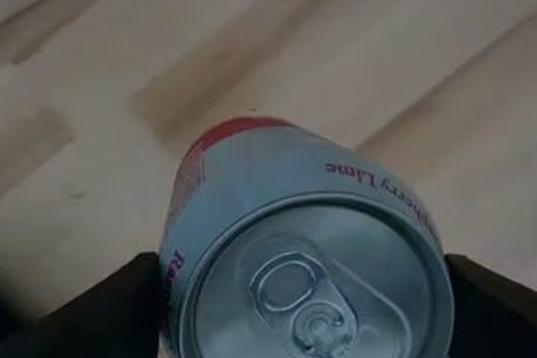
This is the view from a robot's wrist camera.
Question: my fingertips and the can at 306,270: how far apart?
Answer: 19 mm

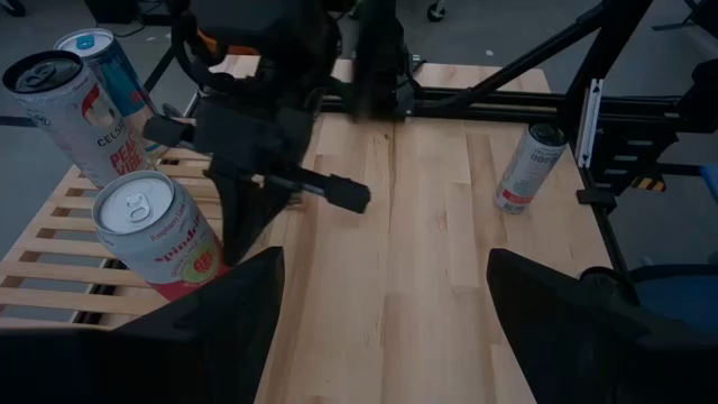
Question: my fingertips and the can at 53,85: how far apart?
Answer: 308 mm

